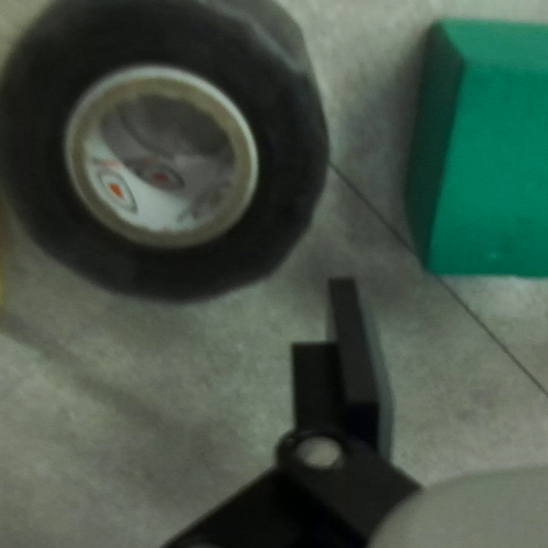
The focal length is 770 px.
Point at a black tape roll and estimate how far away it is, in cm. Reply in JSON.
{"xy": [173, 18], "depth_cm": 11.0}
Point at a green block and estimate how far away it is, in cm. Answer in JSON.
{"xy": [544, 95], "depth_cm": 12.3}
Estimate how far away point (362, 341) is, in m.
0.124
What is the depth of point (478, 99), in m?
0.123
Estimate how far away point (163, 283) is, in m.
0.137
